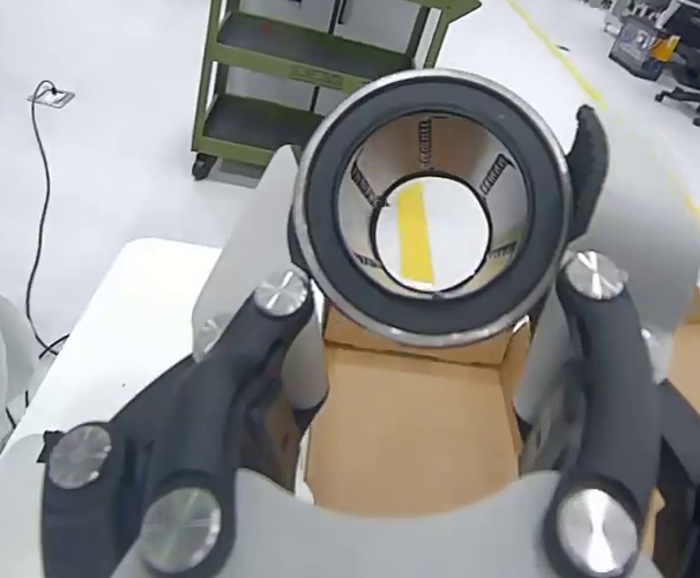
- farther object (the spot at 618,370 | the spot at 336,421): spot at 336,421
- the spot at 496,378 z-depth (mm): 616
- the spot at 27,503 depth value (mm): 463
